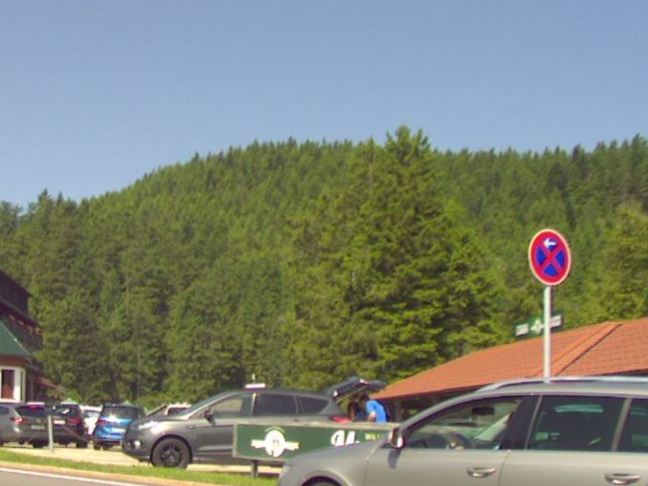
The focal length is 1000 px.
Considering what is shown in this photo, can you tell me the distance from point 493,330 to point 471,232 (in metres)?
6.72

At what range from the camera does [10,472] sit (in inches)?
642

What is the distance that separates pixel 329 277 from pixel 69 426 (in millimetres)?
38808

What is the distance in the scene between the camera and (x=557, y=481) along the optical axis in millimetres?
7160

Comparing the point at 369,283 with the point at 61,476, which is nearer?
the point at 61,476

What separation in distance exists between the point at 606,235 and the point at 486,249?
806cm

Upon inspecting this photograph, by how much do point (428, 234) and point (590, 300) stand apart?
14071 millimetres

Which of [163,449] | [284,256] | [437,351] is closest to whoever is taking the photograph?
[163,449]

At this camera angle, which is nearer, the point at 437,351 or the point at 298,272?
the point at 437,351

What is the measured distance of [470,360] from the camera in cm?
6115

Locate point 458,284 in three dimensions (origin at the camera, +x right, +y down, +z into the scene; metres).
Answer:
(8.69, 2.84, 72.09)

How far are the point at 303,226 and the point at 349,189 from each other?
6.08m

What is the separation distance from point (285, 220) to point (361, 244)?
11.9m

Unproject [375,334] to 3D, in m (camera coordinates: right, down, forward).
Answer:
(2.98, 5.59, 64.70)

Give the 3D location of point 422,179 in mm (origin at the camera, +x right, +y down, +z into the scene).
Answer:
(6086, -3934, 70416)

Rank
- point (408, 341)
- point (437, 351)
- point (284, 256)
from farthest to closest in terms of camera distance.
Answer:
point (284, 256)
point (437, 351)
point (408, 341)

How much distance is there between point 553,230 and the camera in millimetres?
12058

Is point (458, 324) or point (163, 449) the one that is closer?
point (163, 449)

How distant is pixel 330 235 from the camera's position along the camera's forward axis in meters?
71.6

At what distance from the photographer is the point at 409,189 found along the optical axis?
70.9 meters

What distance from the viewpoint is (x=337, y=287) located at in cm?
7106

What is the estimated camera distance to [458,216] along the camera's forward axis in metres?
74.7

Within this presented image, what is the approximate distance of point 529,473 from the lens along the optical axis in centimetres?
725
